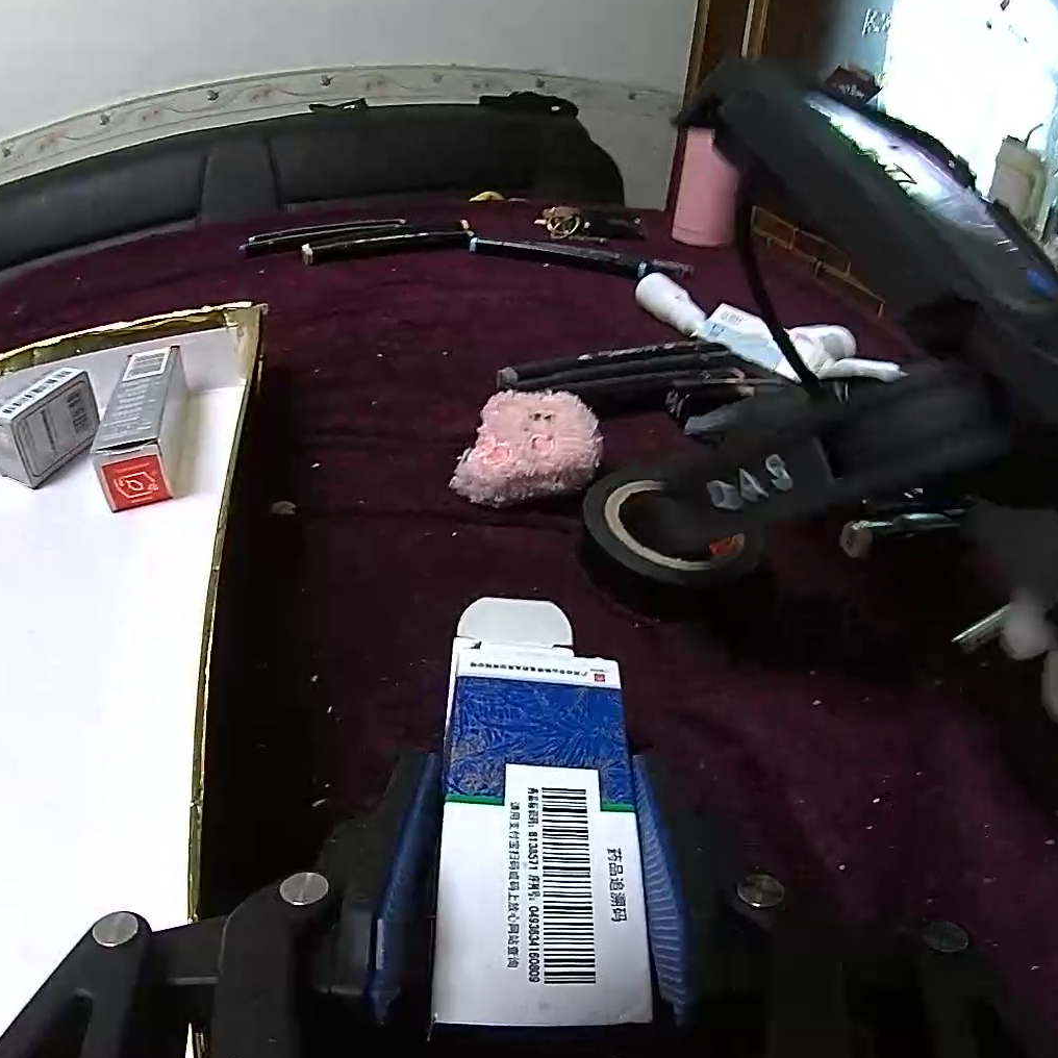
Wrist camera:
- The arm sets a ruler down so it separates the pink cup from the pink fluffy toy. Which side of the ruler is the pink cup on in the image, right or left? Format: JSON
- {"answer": "right"}
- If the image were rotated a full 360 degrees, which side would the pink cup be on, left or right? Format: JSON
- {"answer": "right"}
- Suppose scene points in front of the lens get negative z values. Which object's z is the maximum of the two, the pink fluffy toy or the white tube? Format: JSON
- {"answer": "the pink fluffy toy"}
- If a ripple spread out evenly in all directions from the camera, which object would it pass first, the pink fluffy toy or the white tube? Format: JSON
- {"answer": "the pink fluffy toy"}
